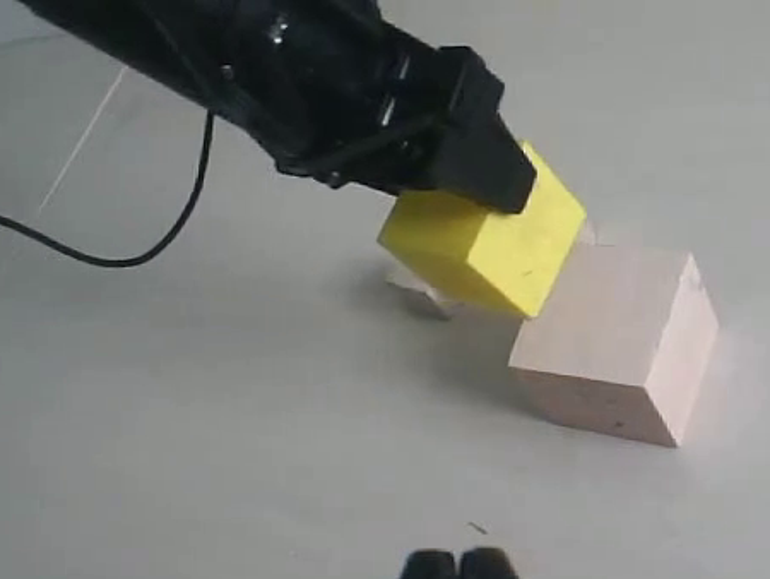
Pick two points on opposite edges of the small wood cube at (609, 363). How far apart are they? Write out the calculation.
Physical size: about 10.8 cm
Edges: (594, 431), (635, 249)
Size in pixels = sqrt((635 - 594)^2 + (431 - 249)^2) = 187 px
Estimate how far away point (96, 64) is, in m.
0.999
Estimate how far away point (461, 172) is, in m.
0.347
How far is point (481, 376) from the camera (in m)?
0.562
